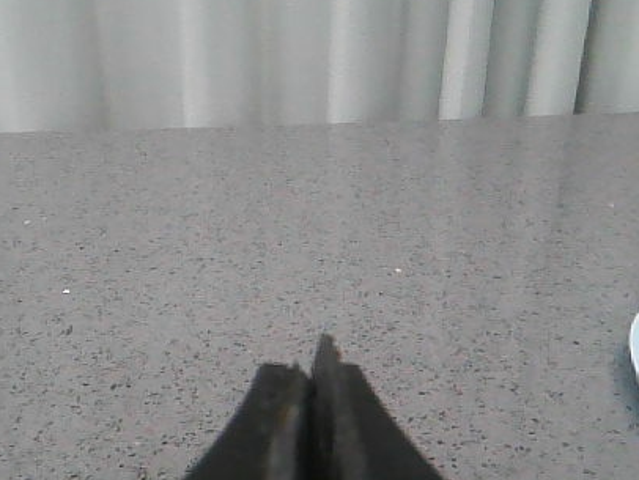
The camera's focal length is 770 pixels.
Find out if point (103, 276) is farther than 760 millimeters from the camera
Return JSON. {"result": false}
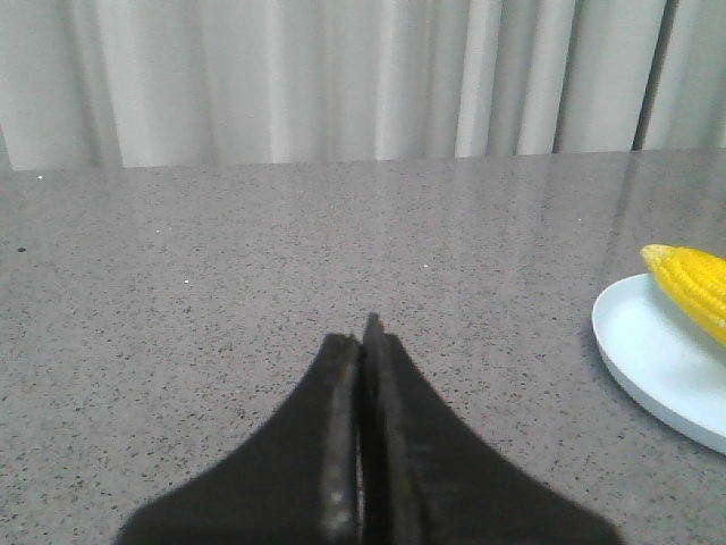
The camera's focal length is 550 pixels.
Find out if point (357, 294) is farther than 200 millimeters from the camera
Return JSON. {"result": true}
